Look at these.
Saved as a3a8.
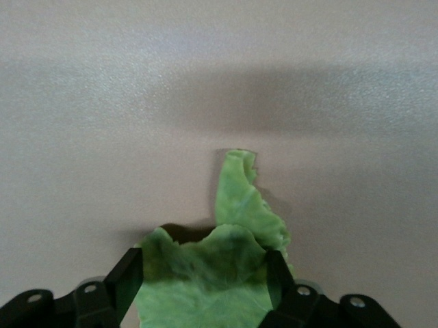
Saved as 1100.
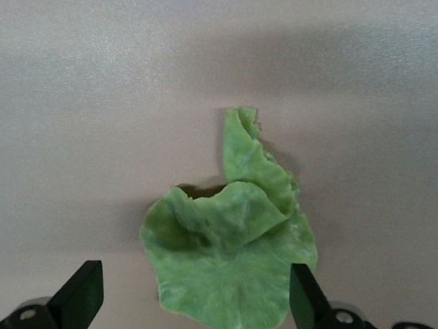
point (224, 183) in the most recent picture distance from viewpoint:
7.6 in
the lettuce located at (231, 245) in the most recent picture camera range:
7.6 in
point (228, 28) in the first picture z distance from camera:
4.9 in
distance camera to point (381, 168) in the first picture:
5.5 in
